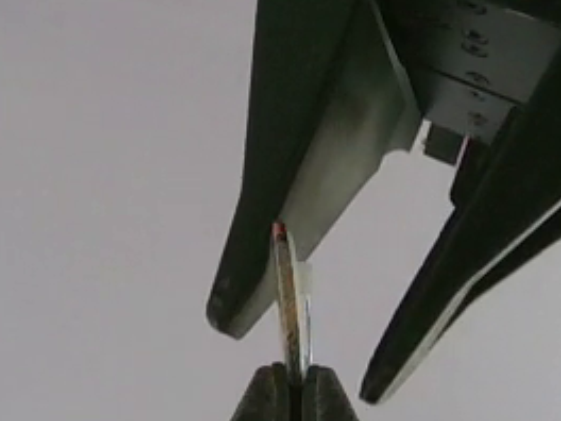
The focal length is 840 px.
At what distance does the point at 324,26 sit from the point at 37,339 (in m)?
0.54

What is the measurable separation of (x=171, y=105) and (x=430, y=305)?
550mm

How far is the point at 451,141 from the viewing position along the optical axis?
230 mm

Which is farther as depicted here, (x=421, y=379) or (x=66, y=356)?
(x=421, y=379)

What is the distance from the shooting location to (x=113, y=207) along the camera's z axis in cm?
67.6

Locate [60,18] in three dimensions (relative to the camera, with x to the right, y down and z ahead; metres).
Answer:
(-0.171, -0.148, 0.666)

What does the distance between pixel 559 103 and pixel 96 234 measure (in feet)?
1.81

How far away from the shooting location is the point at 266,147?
17.1 cm

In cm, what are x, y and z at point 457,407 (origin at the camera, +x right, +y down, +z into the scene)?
(16.3, 18.0, 75.0)

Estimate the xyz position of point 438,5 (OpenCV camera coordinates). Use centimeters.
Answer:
(3.3, -4.3, 17.8)

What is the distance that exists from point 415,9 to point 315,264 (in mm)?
542

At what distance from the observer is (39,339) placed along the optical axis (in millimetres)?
659

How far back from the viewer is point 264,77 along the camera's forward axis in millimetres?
175

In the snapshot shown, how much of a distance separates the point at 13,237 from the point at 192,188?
0.15 metres

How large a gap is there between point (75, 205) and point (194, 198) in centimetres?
9.5

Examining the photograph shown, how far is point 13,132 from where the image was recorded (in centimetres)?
65.5

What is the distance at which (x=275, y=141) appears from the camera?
0.17 m

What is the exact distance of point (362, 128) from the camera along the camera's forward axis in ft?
0.63

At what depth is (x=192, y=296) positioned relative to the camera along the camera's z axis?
69.4 centimetres
